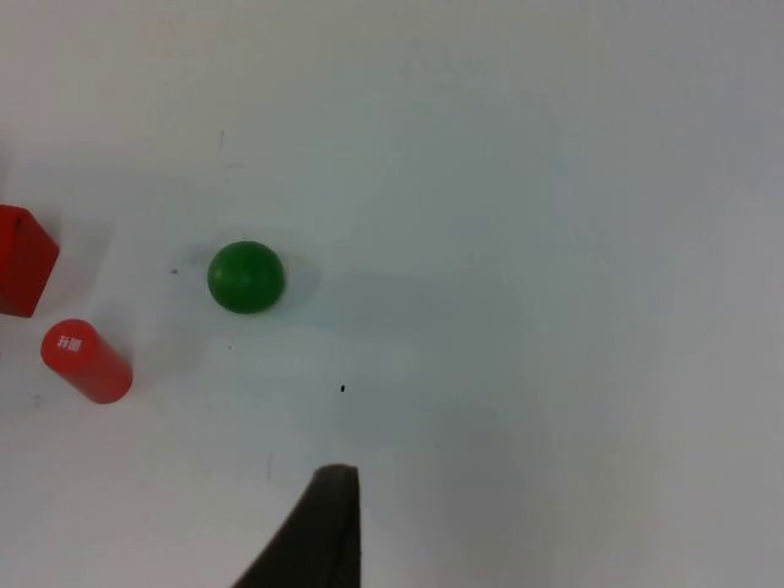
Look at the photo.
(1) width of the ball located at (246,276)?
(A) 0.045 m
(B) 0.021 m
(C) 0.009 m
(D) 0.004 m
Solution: (A)
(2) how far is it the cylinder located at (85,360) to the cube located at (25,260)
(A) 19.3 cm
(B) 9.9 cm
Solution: (B)
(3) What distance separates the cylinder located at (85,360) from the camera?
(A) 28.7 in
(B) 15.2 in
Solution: (B)
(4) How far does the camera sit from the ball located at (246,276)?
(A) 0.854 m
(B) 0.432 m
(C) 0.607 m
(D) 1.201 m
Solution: (B)
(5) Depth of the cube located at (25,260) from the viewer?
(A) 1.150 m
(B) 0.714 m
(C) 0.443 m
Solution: (C)
